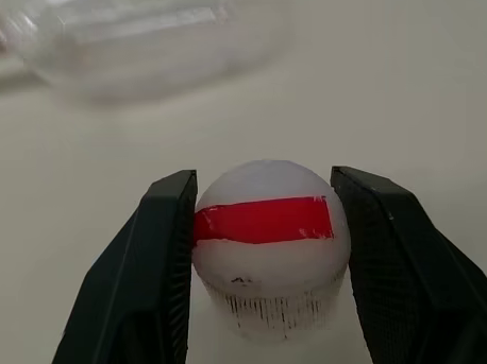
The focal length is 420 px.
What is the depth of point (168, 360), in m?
0.062
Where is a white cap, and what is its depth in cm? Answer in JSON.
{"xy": [270, 244], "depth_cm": 7.4}
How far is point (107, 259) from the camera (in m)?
0.065
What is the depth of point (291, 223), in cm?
7.5
